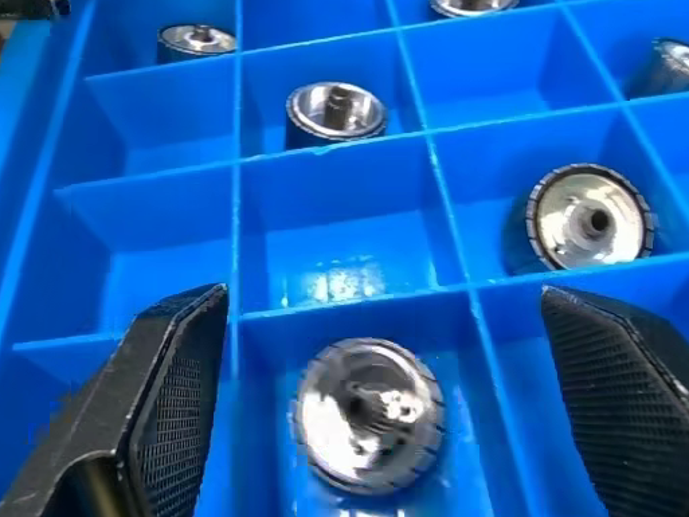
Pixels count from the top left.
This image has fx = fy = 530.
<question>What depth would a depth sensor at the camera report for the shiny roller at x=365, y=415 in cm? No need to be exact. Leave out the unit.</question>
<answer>12</answer>
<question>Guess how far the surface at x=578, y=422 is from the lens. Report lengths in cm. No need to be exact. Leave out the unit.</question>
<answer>9</answer>
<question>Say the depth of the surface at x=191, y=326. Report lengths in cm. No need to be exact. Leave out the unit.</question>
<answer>8</answer>
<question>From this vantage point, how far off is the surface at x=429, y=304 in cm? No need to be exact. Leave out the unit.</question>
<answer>12</answer>
